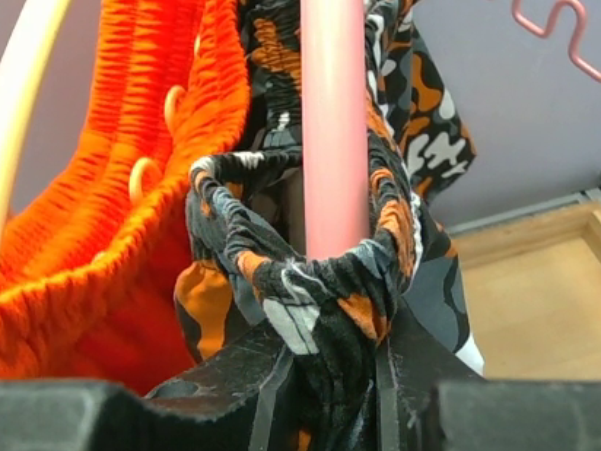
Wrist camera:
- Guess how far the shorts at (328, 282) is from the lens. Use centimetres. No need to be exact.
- approximately 9 centimeters
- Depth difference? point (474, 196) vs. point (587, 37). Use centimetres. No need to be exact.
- approximately 16 centimeters
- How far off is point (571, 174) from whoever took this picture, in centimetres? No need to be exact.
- approximately 75 centimeters
